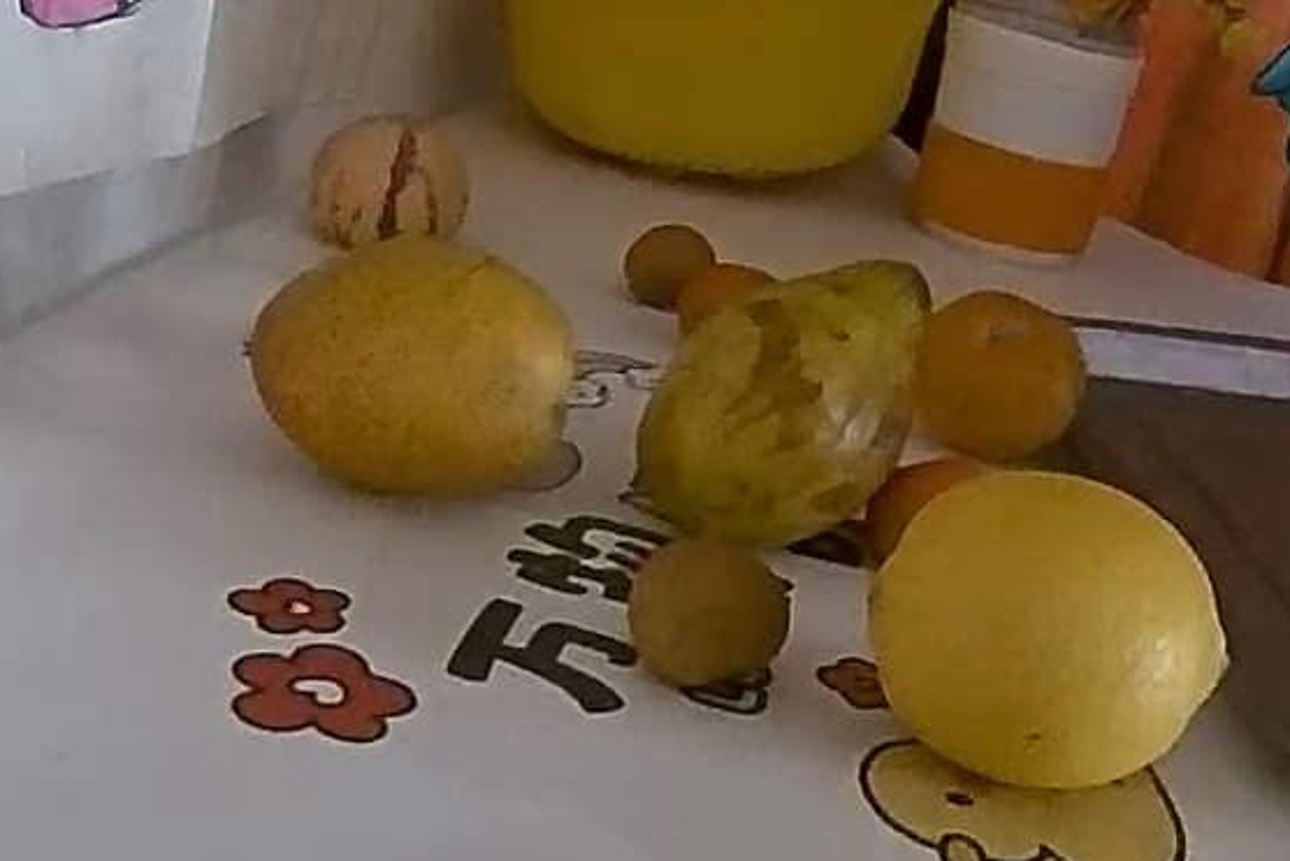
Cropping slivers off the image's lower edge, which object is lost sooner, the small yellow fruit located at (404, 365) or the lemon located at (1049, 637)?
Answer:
The lemon
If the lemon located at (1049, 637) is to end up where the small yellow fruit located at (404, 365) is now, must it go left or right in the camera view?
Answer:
Left
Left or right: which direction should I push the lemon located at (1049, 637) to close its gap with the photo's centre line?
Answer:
Left
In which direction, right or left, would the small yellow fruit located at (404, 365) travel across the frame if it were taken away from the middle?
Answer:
Left
